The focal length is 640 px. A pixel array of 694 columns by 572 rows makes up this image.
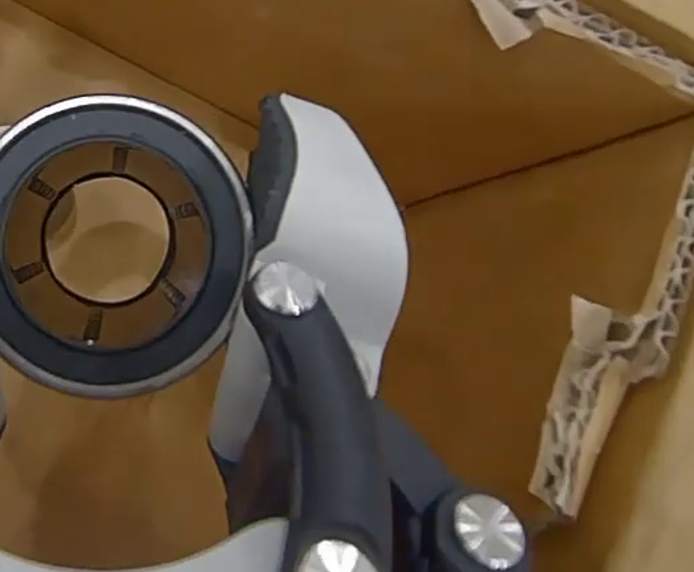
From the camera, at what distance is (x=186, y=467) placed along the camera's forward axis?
0.257 metres

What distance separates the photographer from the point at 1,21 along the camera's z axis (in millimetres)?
234

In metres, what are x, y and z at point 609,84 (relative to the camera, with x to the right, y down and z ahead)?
(0.057, -0.044, 0.154)

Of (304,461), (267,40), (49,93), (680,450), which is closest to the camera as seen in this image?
(304,461)

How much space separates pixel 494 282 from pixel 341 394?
12.2cm

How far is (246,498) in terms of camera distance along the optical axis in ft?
0.299

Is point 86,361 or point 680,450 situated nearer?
point 86,361

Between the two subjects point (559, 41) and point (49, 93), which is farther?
point (49, 93)

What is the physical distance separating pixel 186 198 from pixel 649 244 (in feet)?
0.324

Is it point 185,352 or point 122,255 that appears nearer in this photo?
point 185,352

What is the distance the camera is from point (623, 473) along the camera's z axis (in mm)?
141

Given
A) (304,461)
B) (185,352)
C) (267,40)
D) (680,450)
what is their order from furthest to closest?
(267,40), (680,450), (185,352), (304,461)

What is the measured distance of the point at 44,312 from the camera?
96 mm

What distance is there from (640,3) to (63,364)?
13.0 centimetres

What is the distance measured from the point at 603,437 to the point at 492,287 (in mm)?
59

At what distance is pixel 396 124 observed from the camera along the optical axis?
215 mm

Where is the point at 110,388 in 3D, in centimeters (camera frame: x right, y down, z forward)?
(-3.8, 1.8, 10.2)

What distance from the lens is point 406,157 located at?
23.7cm

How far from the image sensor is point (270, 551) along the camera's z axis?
0.230 ft

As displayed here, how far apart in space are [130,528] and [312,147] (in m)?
0.202

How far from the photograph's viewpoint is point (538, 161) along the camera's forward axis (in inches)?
8.05

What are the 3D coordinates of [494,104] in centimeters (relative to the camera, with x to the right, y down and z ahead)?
(3.9, -4.8, 18.1)

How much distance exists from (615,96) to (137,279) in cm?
17.5
